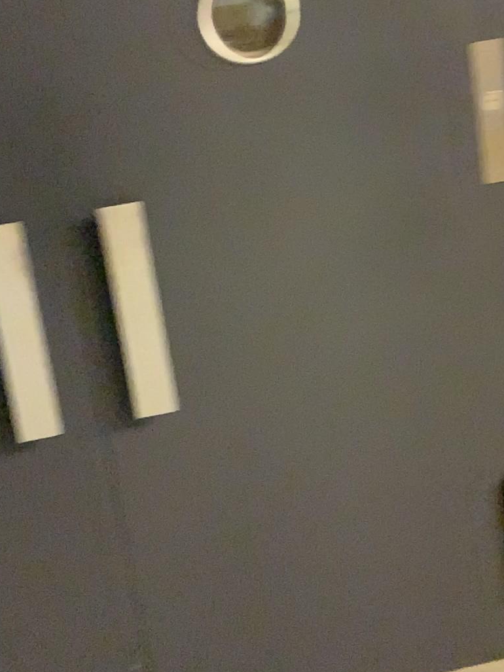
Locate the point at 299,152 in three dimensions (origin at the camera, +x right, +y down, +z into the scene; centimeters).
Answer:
(10, -38, 212)

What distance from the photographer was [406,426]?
2.32 m

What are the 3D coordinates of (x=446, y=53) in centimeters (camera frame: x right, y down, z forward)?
(40, -58, 210)

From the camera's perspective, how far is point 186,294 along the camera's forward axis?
2183mm

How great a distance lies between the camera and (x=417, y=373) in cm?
229

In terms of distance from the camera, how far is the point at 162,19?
6.60 ft

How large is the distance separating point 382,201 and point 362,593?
2.95ft

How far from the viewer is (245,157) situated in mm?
2112

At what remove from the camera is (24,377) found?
2156mm

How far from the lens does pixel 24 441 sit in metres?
2.21

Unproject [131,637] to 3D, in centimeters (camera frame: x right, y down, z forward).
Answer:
(-26, 66, 238)

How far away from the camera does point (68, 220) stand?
2104 millimetres

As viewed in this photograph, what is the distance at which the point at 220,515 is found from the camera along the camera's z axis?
2.32 m

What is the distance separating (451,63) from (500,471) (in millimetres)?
919
